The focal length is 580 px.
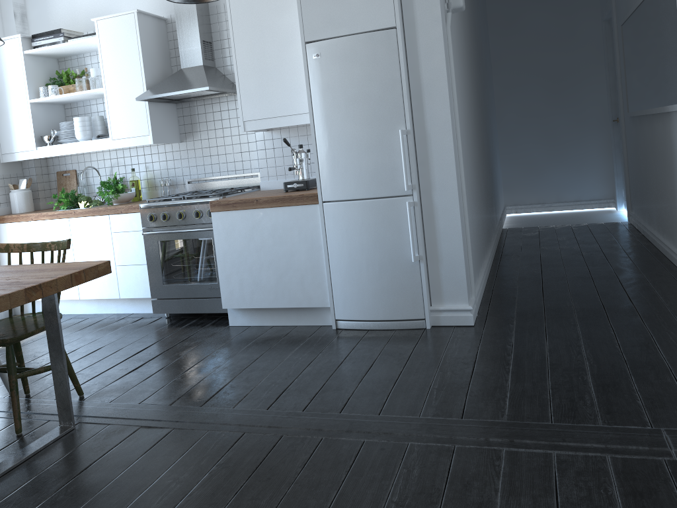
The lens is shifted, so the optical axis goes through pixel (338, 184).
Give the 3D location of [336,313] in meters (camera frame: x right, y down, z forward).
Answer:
(-0.01, 0.82, 3.69)

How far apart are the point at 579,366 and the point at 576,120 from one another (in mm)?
5589

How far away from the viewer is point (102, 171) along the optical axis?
17.0 feet

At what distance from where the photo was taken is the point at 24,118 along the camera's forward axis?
194 inches

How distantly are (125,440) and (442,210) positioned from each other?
206cm

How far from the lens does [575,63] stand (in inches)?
299

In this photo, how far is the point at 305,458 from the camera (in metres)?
2.17

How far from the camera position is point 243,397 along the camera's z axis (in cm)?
279

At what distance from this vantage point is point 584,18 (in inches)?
296

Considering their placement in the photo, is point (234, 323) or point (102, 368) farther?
point (234, 323)

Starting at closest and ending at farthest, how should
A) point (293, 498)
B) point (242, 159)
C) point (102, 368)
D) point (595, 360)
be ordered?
point (293, 498) < point (595, 360) < point (102, 368) < point (242, 159)

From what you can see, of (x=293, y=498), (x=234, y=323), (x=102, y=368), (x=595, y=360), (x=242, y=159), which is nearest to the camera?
(x=293, y=498)

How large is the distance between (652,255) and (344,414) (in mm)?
3423

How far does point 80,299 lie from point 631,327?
4098mm

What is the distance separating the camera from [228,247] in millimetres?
3903

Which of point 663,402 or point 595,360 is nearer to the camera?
point 663,402

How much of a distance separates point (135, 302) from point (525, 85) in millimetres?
5677

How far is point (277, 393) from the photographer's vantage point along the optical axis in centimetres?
280

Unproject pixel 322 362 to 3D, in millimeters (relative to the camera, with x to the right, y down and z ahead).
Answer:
(-88, 960, 3149)

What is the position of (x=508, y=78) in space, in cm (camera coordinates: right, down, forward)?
(230, -144, 788)

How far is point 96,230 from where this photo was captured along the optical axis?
4642mm

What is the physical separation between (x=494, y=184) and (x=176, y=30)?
3.78m

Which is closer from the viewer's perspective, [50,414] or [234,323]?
[50,414]
